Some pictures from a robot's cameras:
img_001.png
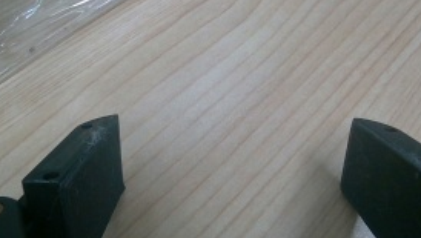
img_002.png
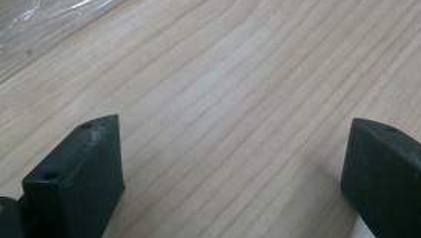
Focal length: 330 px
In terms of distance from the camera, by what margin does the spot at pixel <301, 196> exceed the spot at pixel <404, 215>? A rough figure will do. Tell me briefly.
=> The spot at pixel <301, 196> is 38 mm farther back.
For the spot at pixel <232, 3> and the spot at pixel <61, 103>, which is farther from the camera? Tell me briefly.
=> The spot at pixel <232, 3> is further away.
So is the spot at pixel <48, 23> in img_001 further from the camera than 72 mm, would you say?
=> yes
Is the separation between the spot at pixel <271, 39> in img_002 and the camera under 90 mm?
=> no
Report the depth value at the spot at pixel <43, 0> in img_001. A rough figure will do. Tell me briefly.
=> Around 140 mm.
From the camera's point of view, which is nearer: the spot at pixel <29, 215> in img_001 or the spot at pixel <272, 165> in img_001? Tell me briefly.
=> The spot at pixel <29, 215> in img_001 is in front.
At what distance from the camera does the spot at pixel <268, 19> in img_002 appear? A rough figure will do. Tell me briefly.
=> That's 139 mm.
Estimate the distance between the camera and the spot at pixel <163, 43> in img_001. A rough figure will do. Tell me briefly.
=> Roughly 131 mm from the viewpoint.
